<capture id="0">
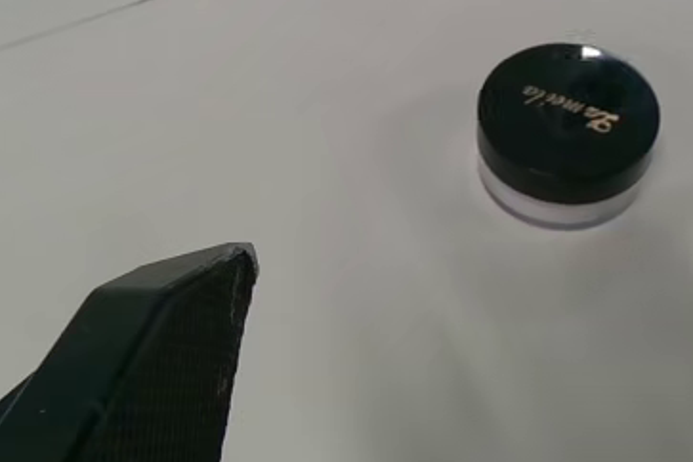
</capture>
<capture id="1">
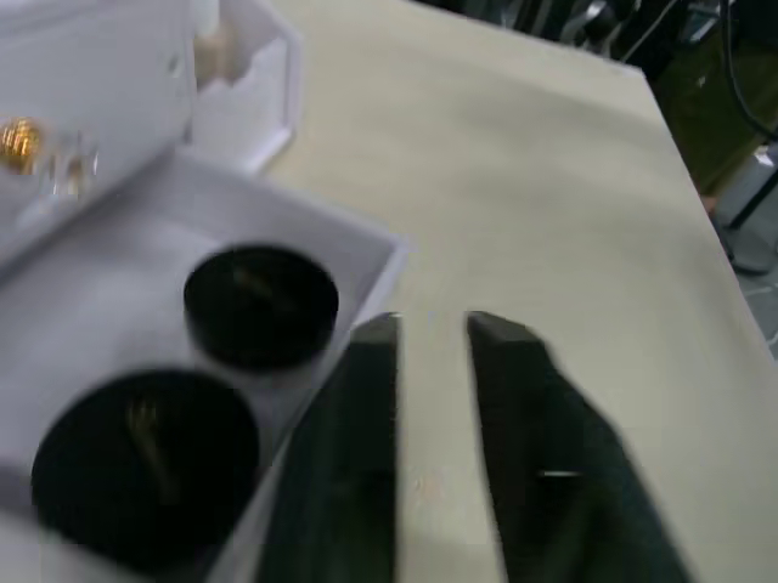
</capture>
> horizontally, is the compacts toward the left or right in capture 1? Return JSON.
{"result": "left"}
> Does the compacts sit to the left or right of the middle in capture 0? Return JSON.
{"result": "right"}
